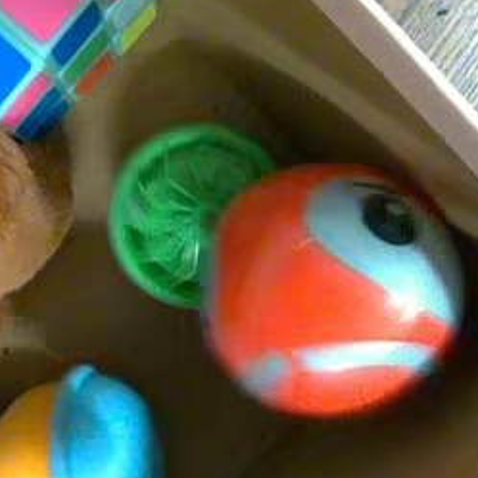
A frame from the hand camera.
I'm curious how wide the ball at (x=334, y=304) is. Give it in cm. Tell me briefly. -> Probably around 5.7 cm.
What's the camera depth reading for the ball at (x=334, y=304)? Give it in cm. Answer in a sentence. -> I'd say 13.1 cm.
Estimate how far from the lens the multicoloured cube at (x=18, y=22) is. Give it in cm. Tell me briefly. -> Roughly 13.6 cm from the viewpoint.
